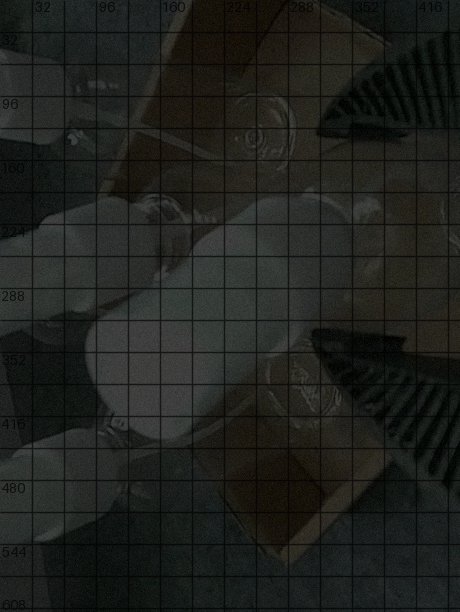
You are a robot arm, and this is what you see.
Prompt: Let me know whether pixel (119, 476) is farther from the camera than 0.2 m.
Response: Nope.

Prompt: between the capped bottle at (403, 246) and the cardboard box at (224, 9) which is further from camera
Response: I'd go with the cardboard box.

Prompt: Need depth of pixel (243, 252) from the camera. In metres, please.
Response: I'd estimate 0.088 m.

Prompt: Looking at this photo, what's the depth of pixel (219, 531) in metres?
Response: I'd estimate 0.264 m.

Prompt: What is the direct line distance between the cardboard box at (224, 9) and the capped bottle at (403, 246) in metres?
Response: ~0.140 m

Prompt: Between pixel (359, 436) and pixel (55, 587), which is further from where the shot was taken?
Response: Looks like pixel (55, 587).

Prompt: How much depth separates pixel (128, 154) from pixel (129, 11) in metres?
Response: By about 0.087 m.

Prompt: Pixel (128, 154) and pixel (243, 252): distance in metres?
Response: 0.098 m

